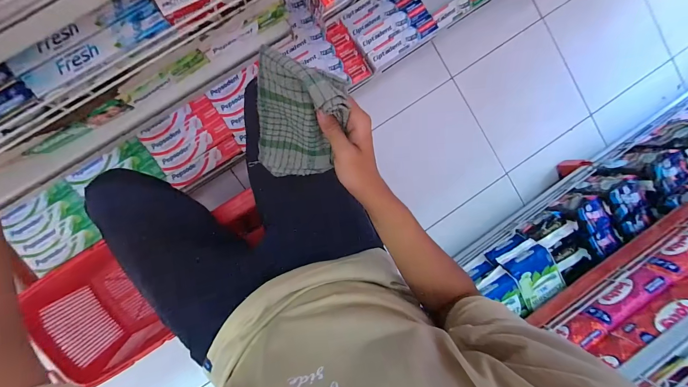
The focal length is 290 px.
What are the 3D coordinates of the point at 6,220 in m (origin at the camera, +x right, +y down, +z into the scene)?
(-0.806, 0.064, 0.702)

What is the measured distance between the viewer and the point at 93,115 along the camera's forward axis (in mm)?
493

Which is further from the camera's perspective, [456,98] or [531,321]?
[456,98]

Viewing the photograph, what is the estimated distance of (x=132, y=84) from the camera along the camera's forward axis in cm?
48.5

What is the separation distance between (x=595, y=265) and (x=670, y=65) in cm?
84.6

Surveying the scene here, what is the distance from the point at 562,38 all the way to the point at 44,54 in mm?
1672

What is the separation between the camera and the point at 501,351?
245 millimetres

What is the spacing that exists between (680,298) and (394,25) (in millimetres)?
852

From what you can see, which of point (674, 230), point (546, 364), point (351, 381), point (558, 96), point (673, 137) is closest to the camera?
point (546, 364)

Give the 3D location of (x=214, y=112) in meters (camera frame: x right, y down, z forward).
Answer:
(-0.340, -0.212, 0.775)

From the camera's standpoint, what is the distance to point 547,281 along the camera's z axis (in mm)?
774

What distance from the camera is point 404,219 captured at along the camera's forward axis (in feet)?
1.188

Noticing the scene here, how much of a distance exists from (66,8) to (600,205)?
3.604 ft

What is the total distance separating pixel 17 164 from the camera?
18.81 inches

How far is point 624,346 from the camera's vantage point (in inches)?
21.88

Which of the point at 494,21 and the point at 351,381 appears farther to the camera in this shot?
the point at 494,21

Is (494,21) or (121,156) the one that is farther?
(494,21)

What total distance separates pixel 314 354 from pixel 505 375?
0.183 meters

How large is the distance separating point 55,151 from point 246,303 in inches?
17.31

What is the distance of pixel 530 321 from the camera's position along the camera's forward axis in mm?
813

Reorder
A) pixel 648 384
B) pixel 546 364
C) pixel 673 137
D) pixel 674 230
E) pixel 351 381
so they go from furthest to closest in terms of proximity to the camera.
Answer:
pixel 673 137, pixel 674 230, pixel 648 384, pixel 351 381, pixel 546 364

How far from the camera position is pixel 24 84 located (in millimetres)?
351

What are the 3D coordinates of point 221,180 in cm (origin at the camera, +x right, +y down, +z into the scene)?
(-37.7, -4.2, 90.8)
